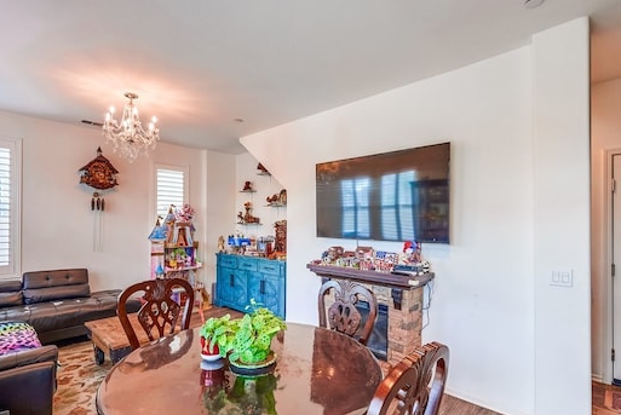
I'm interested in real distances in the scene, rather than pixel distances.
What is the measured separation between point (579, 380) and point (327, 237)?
99.2 inches

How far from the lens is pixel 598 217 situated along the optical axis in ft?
10.7

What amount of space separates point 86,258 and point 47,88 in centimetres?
250

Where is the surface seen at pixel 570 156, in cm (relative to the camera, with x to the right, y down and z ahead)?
(176, -34, 230)

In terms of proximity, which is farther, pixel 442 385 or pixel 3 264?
pixel 3 264

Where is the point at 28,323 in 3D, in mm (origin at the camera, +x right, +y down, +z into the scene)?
(-3039, 1255, 3514)

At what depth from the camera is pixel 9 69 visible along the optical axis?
3.00 metres

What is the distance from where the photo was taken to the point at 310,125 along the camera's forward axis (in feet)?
14.2

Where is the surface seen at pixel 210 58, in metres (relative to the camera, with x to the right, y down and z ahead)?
(-0.84, -1.23, 2.81)

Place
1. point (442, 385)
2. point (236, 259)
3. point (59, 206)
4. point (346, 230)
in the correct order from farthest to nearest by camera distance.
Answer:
point (236, 259) > point (59, 206) > point (346, 230) > point (442, 385)

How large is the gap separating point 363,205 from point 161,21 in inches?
93.2

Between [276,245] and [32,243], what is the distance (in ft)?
11.0

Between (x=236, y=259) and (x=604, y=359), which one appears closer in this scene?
(x=604, y=359)

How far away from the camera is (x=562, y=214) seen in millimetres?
2318

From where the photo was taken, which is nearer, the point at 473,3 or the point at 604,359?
the point at 473,3

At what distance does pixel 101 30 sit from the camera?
2.39 meters

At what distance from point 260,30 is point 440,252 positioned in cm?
236

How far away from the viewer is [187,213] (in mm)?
5520

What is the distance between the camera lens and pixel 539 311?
2378mm

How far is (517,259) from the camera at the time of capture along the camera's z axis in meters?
2.63

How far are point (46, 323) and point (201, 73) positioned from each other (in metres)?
3.21

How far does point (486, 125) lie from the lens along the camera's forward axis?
2839 mm

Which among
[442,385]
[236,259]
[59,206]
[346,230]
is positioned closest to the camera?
[442,385]
